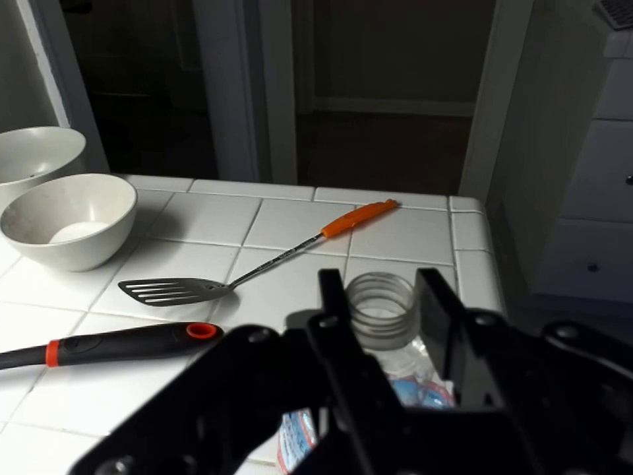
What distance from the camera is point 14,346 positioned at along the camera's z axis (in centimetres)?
38.5

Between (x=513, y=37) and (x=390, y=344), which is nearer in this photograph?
(x=390, y=344)

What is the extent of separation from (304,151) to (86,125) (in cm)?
170.4

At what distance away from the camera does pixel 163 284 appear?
1.377 ft

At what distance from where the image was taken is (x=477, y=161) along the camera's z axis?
1.816 meters

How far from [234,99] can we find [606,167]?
1022 mm

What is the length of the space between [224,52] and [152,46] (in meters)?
1.498

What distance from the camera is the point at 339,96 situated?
9.060 feet

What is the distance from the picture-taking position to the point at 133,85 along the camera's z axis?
110.44 inches

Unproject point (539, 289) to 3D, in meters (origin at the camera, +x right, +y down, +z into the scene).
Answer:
(0.683, 0.161, 1.519)

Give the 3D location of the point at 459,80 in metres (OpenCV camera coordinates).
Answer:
(0.755, -0.829, 2.603)

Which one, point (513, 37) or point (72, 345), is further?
point (513, 37)

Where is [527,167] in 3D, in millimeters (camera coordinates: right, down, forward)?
(686, -229, 1611)

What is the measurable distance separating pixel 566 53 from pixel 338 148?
1.244 m

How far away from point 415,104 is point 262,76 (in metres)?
1.354

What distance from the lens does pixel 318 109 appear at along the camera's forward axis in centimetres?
282.9

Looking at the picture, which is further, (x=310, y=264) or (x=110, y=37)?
(x=110, y=37)

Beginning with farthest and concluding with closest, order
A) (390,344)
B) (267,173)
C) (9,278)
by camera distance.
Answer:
1. (267,173)
2. (9,278)
3. (390,344)

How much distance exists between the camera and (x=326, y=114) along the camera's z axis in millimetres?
2802

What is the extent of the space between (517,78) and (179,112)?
72.58 inches

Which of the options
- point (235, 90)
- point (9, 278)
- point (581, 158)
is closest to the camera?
point (9, 278)

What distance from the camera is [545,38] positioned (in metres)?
1.500

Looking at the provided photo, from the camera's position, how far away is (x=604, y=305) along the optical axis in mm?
1501
